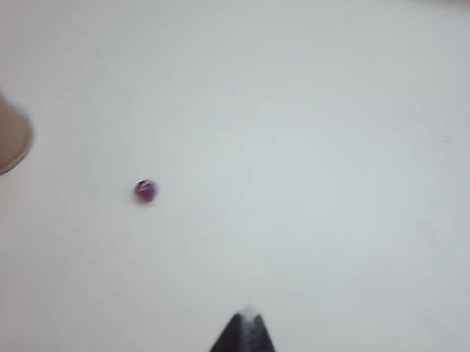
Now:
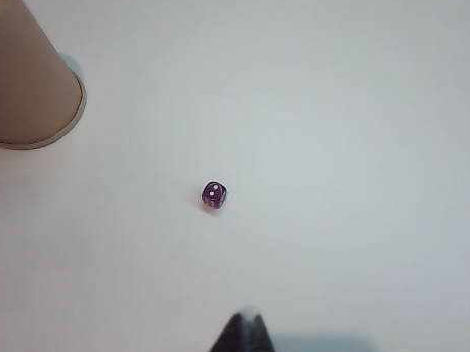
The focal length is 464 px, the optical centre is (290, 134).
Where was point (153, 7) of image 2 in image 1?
[87, 58]
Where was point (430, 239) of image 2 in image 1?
[323, 199]
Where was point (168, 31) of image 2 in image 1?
[101, 74]
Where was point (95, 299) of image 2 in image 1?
[51, 281]
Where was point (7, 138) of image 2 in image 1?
out of view
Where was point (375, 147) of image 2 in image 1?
[276, 139]
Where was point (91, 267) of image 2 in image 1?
[46, 259]
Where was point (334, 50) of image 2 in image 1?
[240, 71]
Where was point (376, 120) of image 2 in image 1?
[276, 118]
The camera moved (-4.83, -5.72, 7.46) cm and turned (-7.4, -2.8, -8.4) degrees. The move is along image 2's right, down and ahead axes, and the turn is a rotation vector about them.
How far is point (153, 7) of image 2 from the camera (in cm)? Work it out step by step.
Match in image 1: (87, 58)
Lens distortion: small
Corrected for the turn = (87, 58) rotated by (7.4, 2.8, 8.4) degrees = (125, -31)
Disparity in y = -31 - 7 = -38 px
Pixels from centre = -31 - 134 = -165 px
Depth = (focal length · move down - pixels from centre · move ahead) / disparity = (464 · (-5.72) - (-165) · 7.46) / (-38) = (-2654.08 - (-1230.9)) / (-38) = -1423.18 / (-38) = 37.5 cm
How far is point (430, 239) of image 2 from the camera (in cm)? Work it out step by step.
Match in image 1: (323, 199)
Lens distortion: small
Corrected for the turn = (323, 199) rotated by (7.4, 2.8, 8.4) degrees = (340, 145)
Disparity in y = 145 - 239 = -94 px
Pixels from centre = 145 - 134 = 11 px
Depth = (focal length · move down - pixels from centre · move ahead) / disparity = (464 · (-5.72) - 11 · 7.46) / (-94) = (-2654.08 - 82.06) / (-94) = -2736.14 / (-94) = 29.1 cm
